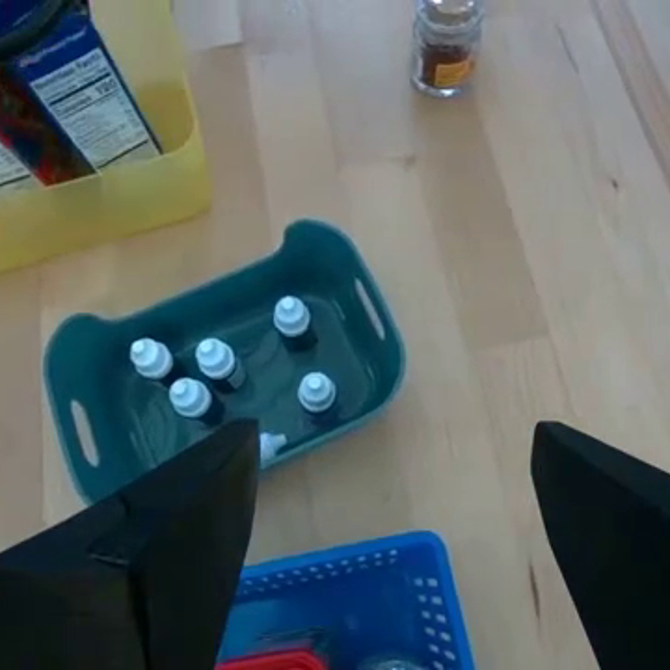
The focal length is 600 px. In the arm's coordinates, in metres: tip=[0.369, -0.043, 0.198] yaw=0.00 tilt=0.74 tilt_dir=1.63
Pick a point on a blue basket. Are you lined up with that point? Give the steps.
Blue basket: at (367, 589)
Spot straight below the gripper: (384, 536)
Offset right in the picture ≈ -0.009 m
Offset up in the picture ≈ -0.025 m
Picture right, in the arm's axes = (cos(yaw), sin(yaw)) = (cos(0.00), sin(0.00)) = (1.000, 0.000)
Picture up, in the arm's axes = (-sin(yaw), cos(yaw)) = (0.000, 1.000)
Move = offset right × picture right + offset up × picture up = -0.009 × (1.000, 0.000) + (-0.025) × (0.000, 1.000) = (-0.009, -0.025) m
Goal = tip + move = (0.369, -0.043) + (-0.009, -0.025) = (0.360, -0.068) m
Distance to move = √((-0.009)² + (-0.025)²) = 0.027 m
Lined up (within 0.02 m)? 0.027 ≥ 0.02, so no
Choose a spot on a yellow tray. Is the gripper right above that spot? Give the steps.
Yellow tray: at (58, 220)
Spot straight below the gripper: (384, 536)
Offset right in the picture ≈ -0.173 m
Offset up in the picture ≈ 0.161 m
Picture right, in the arm's axes = (cos(yaw), sin(yaw)) = (cos(0.00), sin(0.00)) = (1.000, 0.000)
Picture up, in the arm's axes = (-sin(yaw), cos(yaw)) = (0.000, 1.000)
Move = offset right × picture right + offset up × picture up = -0.173 × (1.000, 0.000) + 0.161 × (0.000, 1.000) = (-0.173, 0.161) m
Goal = tip + move = (0.369, -0.043) + (-0.173, 0.161) = (0.196, 0.118) m
Distance to move = √((-0.173)² + 0.161²) = 0.236 m
Lined up (within 0.02 m)? 0.236 ≥ 0.02, so no
